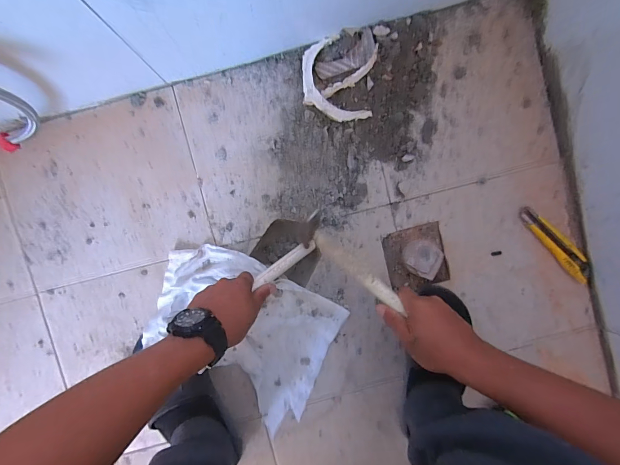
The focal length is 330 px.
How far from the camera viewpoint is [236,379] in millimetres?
573

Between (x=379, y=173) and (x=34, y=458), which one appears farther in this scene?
(x=379, y=173)

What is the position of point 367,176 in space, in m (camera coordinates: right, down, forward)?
(0.096, -0.095, 0.557)

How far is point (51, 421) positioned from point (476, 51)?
0.729 m

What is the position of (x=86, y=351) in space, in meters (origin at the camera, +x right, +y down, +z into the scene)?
(-0.374, 0.198, 0.554)

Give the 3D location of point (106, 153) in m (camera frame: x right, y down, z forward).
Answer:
(-0.329, -0.128, 0.535)

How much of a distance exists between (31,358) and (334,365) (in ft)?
1.667

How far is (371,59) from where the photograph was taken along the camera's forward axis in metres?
0.525

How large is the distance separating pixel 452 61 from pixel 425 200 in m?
0.237

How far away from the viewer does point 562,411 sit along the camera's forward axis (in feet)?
1.062

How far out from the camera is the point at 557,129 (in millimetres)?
571

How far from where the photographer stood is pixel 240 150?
545 millimetres

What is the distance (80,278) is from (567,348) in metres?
0.849

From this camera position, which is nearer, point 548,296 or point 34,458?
point 34,458

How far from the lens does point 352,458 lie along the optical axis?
0.581 m

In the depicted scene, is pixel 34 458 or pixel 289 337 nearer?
pixel 34 458

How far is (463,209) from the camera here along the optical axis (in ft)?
1.864

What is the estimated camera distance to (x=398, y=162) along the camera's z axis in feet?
1.825

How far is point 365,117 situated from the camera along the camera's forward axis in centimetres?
53.4

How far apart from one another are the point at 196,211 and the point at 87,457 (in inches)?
13.88

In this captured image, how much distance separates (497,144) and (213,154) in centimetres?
47.8
